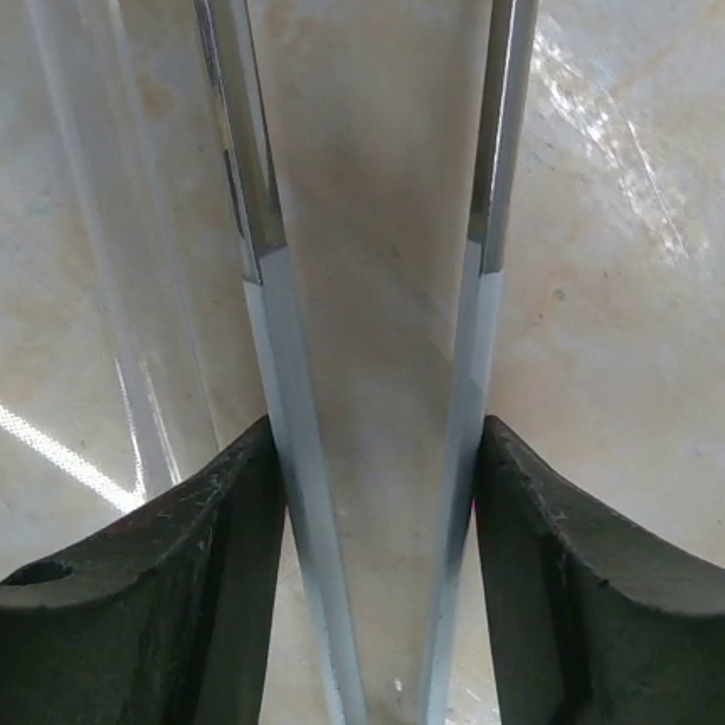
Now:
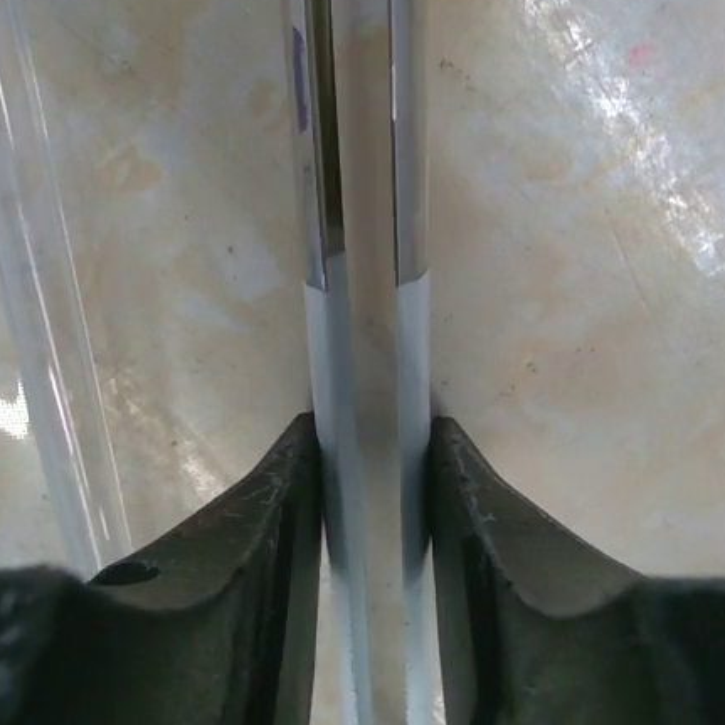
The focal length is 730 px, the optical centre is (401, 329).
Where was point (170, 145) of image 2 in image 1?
[184, 71]
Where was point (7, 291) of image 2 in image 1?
[12, 236]
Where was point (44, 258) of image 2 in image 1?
[52, 198]
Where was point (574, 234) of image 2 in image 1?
[599, 152]
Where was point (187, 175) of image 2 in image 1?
[202, 103]
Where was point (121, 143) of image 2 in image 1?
[133, 71]
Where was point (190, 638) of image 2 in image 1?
on the gripper
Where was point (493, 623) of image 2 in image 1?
on the gripper
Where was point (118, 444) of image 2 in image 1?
[133, 398]
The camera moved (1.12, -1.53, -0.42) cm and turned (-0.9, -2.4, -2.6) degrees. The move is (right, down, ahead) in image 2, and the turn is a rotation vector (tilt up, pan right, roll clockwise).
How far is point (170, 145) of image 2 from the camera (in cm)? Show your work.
In image 1: (184, 71)
Lens distortion: small
Corrected for the turn = (184, 71) rotated by (0.9, 2.4, 2.6) degrees = (228, 52)
Shift in y = 52 - 145 = -93 px
Pixels from centre = 52 - 329 = -277 px
Depth = (focal length * move down - pixels from centre * move ahead) / shift = (730 * (-1.53) - (-277) * (-0.42)) / (-93) = (-1116.9 - 116.34) / (-93) = -1233.24 / (-93) = 13.3 cm
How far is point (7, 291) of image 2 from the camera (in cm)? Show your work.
In image 1: (12, 236)
Lens distortion: small
Corrected for the turn = (12, 236) rotated by (0.9, 2.4, 2.6) degrees = (54, 210)
Shift in y = 210 - 291 = -81 px
Pixels from centre = 210 - 329 = -119 px
Depth = (focal length * move down - pixels from centre * move ahead) / shift = (730 * (-1.53) - (-119) * (-0.42)) / (-81) = (-1116.9 - 49.98) / (-81) = -1166.88 / (-81) = 14.4 cm
